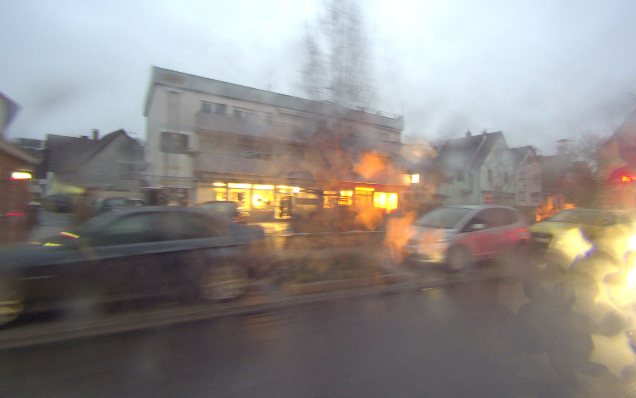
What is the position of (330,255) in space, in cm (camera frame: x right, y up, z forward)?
(21, -113, 707)

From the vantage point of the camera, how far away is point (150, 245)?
4.56 metres

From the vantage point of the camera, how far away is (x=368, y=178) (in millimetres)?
30538

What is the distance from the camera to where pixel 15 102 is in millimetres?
17932

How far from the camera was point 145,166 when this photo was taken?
2198cm

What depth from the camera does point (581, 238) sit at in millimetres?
9563

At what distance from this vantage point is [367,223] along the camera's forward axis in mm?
12754

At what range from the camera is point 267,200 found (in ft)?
90.4

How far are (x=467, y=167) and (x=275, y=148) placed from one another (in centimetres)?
2698

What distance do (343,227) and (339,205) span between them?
2.63 ft

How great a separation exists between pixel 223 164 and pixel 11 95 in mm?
11860

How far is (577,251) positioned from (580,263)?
447 millimetres

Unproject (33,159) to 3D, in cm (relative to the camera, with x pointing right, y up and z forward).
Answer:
(-1020, 144, 1158)

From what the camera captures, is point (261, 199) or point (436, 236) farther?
point (261, 199)

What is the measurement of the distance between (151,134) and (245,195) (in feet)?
33.6

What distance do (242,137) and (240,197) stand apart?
5.93 m

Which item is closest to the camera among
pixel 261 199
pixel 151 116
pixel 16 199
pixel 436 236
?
pixel 436 236

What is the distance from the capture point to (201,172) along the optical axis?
24.0 m

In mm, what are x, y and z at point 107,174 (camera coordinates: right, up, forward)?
(-24041, 2937, 36812)

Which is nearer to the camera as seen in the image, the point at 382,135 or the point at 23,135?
the point at 23,135

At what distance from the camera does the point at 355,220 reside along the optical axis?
1248cm

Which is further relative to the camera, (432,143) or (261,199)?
(261,199)

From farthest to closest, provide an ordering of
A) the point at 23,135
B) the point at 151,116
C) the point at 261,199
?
the point at 261,199 > the point at 151,116 > the point at 23,135
